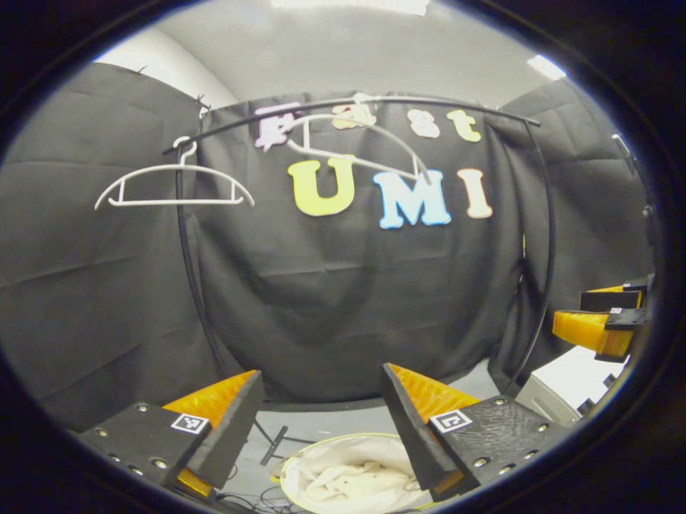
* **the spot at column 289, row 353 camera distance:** 39.1 inches
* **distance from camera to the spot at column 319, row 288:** 38.8 inches
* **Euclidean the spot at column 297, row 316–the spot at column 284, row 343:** 7.0 inches
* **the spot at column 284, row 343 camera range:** 39.0 inches
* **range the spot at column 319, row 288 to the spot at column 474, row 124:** 54.1 inches
